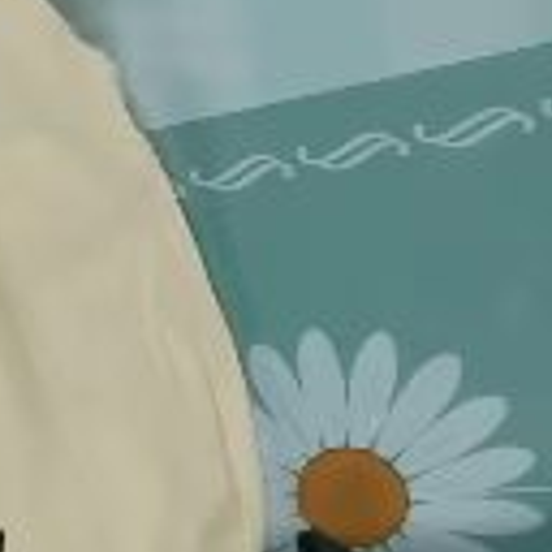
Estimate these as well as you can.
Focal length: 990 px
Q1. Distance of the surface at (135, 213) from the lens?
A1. 348 millimeters

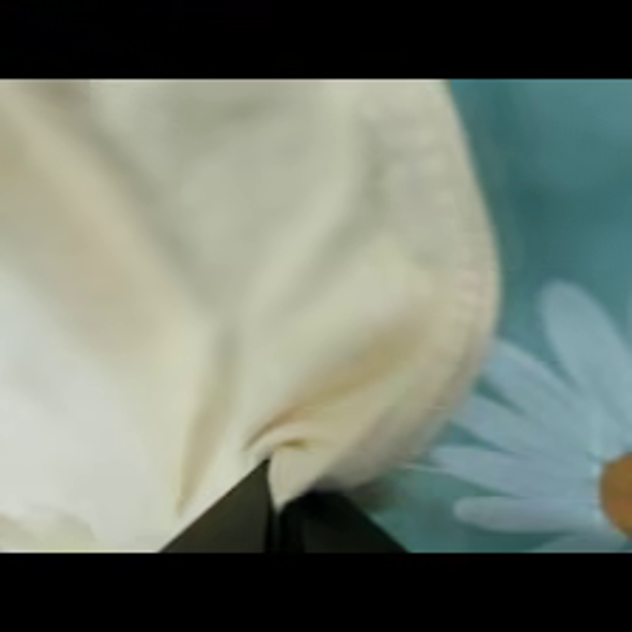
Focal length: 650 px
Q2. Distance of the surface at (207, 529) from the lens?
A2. 141 millimeters

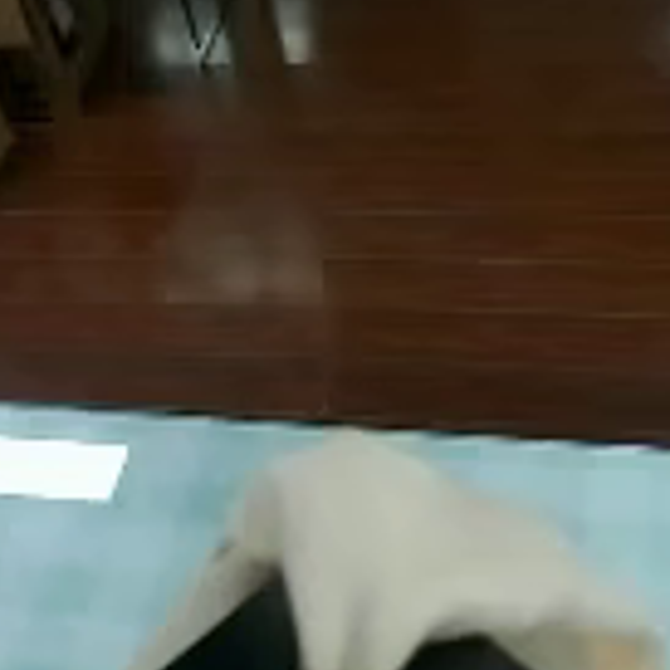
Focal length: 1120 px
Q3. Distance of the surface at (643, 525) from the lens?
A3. 688 millimeters

